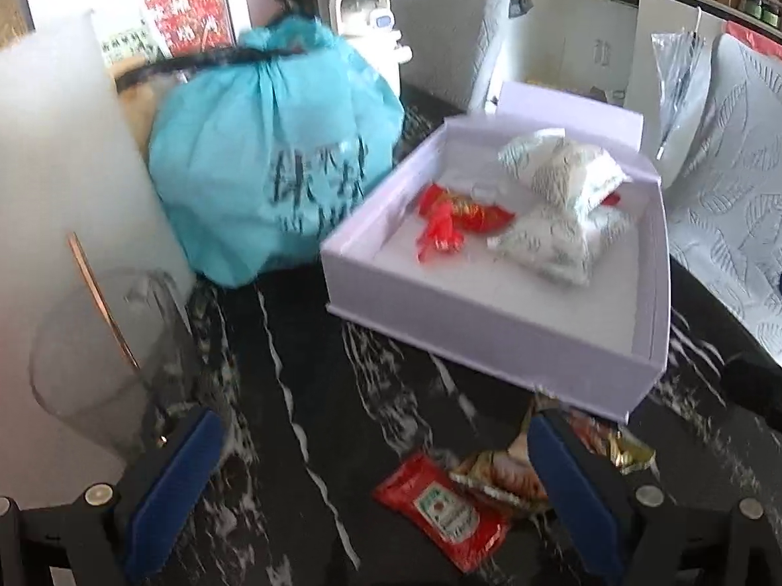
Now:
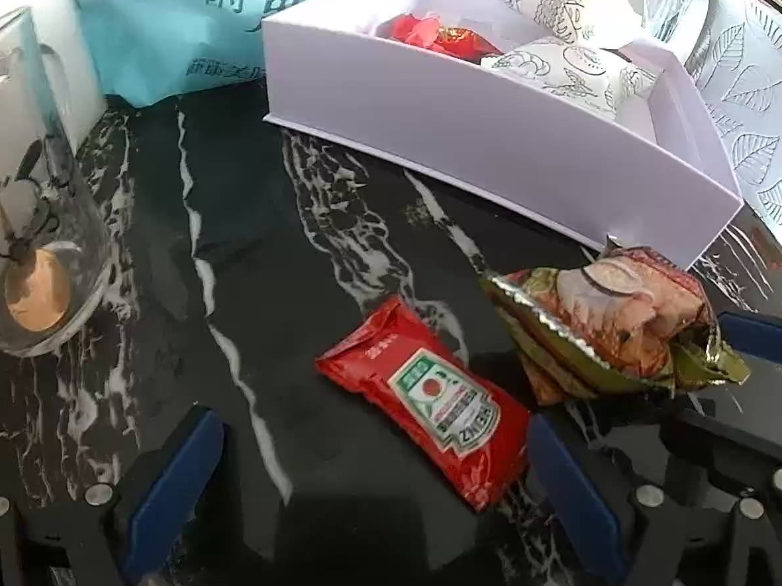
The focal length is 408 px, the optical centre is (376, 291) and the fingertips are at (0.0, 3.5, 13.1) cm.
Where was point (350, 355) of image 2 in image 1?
[392, 489]
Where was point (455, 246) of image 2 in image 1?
[461, 410]
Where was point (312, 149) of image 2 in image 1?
[363, 335]
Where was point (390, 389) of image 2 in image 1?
[415, 508]
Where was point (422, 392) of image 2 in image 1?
[433, 509]
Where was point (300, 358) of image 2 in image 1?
[363, 488]
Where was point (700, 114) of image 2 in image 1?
[662, 265]
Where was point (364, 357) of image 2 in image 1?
[400, 489]
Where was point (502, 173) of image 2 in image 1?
[494, 357]
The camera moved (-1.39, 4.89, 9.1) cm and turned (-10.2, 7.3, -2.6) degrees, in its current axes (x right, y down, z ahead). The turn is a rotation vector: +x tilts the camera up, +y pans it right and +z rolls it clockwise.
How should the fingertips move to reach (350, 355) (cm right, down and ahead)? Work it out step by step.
In image 1: (392, 489)
Lens distortion: too large to triangulate
Depth ≈ 12.5 cm
Right of the camera = (x - centre x) * depth / focal length = (350 - 376) * 12.5 / 408 = -0.8 cm
Down from the camera = (y - centre y) * depth / focal length = (355 - 291) * 12.5 / 408 = 2.0 cm
Offset = (right, down, depth) - fingertips = (-0.8, 2.0, 12.5) - (0.0, 3.5, 13.1) = (-0.8, -1.5, -0.6) cm
Between the fingers? maybe
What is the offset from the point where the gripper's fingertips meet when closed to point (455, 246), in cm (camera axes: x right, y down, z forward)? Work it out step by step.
In image 1: (461, 410)
Lens distortion: too large to triangulate
Depth ≈ 16.1 cm
Right of the camera = (x - centre x) * depth / focal length = (455 - 376) * 16.1 / 408 = 3.1 cm
Down from the camera = (y - centre y) * depth / focal length = (246 - 291) * 16.1 / 408 = -1.8 cm
Offset = (right, down, depth) - fingertips = (3.1, -1.8, 16.1) - (0.0, 3.5, 13.1) = (3.1, -5.3, 3.0) cm
Between the fingers? no
